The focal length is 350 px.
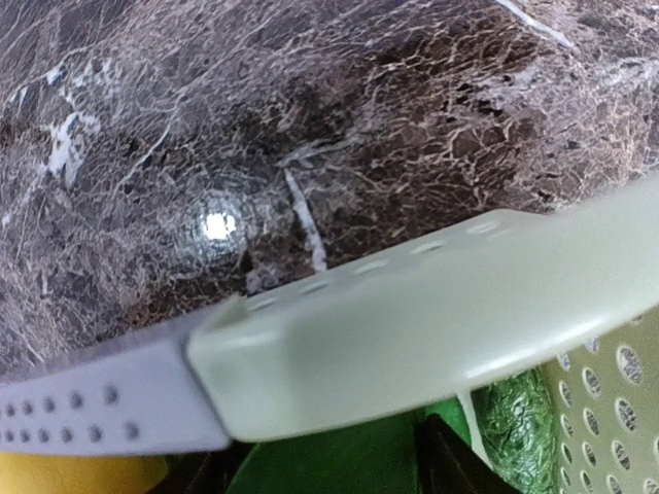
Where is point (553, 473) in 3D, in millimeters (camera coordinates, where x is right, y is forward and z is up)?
(80, 85, -77)

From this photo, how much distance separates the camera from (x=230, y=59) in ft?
0.32

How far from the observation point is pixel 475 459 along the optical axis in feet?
0.20

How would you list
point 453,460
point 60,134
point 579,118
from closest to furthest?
point 453,460, point 579,118, point 60,134

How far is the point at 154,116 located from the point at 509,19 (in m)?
0.12

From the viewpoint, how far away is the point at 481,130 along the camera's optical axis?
95 mm

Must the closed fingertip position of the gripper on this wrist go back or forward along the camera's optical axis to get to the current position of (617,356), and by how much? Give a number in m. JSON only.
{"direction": "back", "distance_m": 0.040}

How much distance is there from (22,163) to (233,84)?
0.358ft

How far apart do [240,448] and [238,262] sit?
5.8 centimetres

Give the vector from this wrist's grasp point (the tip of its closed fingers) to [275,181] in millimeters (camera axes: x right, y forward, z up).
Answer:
(-16, 13, 74)

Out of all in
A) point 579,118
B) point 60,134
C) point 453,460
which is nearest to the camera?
point 453,460

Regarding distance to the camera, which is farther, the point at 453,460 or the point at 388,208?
the point at 388,208

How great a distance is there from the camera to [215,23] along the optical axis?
9.7 centimetres

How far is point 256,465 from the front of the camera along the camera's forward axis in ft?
0.24

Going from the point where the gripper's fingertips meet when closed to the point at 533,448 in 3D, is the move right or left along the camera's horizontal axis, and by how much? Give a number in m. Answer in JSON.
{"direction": "right", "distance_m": 0.063}

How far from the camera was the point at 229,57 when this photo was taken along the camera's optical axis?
9.9 cm

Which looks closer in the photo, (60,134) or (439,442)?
(439,442)

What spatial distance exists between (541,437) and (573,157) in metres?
0.09

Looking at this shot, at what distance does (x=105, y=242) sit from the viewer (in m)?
0.12

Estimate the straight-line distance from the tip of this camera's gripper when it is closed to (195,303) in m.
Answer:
0.06

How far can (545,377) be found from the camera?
8.5 cm

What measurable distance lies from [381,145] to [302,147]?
23mm

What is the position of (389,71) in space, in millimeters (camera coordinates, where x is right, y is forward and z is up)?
(20, 95, 52)

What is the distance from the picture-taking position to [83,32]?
3.99 inches

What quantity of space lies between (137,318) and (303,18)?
0.399 ft

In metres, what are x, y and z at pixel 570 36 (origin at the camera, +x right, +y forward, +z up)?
(0.084, 0.083, 0.071)

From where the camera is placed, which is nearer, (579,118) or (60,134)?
(579,118)
